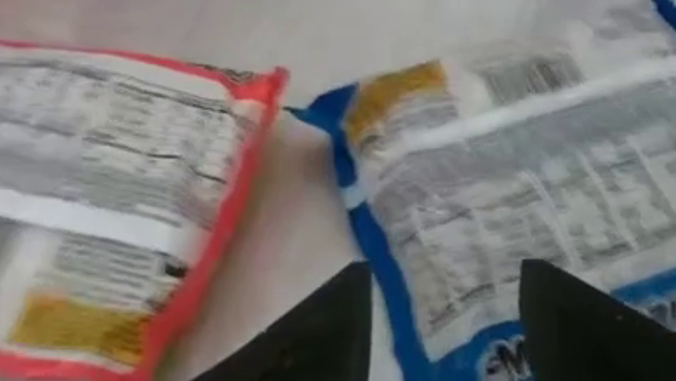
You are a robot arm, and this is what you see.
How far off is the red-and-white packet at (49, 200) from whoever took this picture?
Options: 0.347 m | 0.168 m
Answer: 0.168 m
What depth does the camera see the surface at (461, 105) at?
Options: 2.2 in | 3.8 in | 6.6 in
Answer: 6.6 in
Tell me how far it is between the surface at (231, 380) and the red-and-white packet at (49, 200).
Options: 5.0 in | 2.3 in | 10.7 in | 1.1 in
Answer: 5.0 in
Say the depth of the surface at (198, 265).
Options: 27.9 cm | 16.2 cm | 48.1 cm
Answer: 16.2 cm
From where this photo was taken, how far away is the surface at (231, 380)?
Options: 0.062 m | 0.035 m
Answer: 0.062 m
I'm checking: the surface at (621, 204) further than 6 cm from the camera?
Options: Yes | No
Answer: Yes
